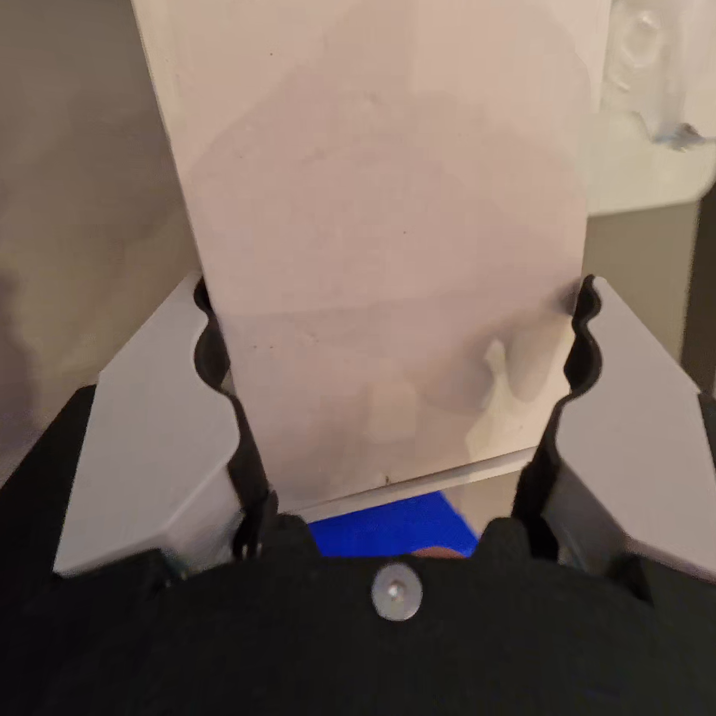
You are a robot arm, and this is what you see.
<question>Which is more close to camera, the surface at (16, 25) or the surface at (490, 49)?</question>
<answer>The nearer one is the surface at (490, 49).</answer>
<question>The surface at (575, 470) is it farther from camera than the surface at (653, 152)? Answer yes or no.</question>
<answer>no</answer>
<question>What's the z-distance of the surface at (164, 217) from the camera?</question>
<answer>The surface at (164, 217) sits about 25 cm away.</answer>
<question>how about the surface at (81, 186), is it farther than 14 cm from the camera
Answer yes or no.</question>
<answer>yes</answer>
